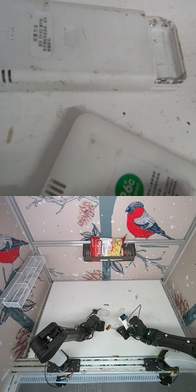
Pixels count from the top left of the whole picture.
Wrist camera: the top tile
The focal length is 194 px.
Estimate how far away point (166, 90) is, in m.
0.138
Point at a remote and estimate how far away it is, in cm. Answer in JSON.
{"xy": [93, 155], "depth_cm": 9.8}
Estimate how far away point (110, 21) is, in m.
0.127
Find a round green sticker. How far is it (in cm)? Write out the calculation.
Position in the image: (129, 190)
Edge pixels: (115, 191), (143, 191)
Size in pixels = 143 - 115 = 28 px
Actual size ≈ 1.5 cm
Depth = focal length * actual size / size in pixels = 194 * 1.5 / 28 = 10.4 cm
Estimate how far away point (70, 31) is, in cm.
11.7
